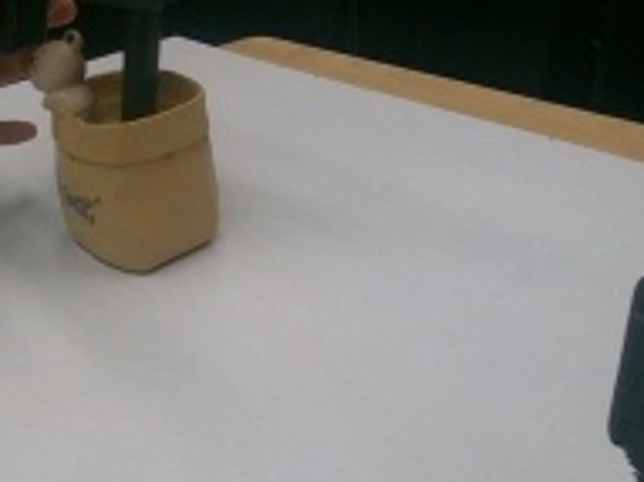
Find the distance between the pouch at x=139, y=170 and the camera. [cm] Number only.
31.9
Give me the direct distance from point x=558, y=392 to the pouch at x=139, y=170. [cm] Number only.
18.9
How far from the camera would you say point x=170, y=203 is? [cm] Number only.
33.3
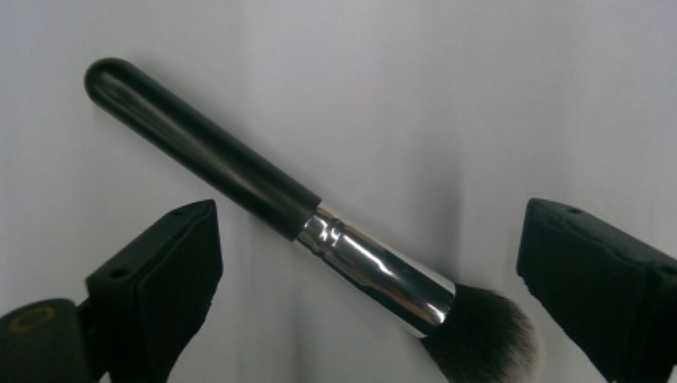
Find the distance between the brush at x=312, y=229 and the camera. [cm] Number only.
10.7
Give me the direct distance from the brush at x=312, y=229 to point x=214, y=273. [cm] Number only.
3.1
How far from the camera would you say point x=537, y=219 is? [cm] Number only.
8.5
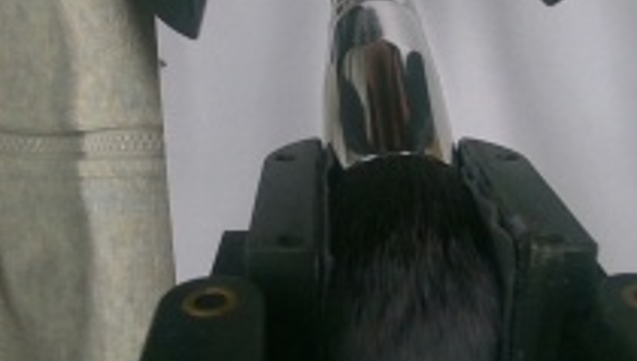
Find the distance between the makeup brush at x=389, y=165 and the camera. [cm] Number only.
7.9
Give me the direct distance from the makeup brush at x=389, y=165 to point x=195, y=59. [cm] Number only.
16.9
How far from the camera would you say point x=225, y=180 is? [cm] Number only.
23.1
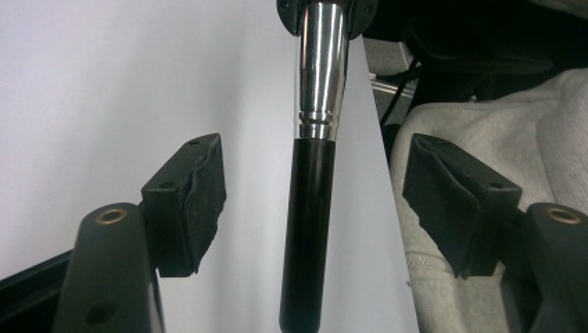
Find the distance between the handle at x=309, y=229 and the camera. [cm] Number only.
9.5
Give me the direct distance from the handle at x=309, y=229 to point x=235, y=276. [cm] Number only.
10.2
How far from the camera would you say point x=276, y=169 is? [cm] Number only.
22.4
